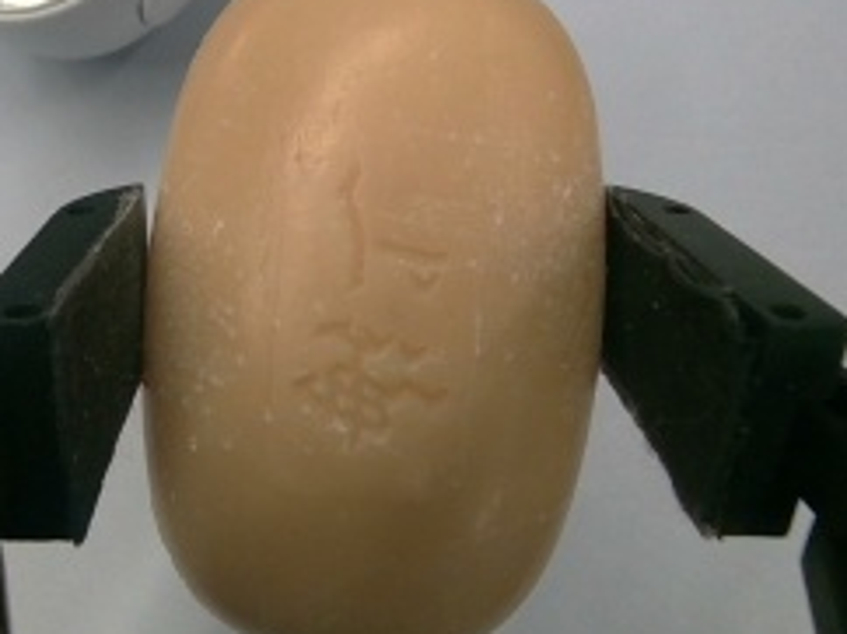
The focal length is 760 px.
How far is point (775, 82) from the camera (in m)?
0.204
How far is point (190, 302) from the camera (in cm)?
8.6
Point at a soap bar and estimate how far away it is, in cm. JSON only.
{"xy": [376, 285], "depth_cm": 7.9}
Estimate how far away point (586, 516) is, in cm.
18.6
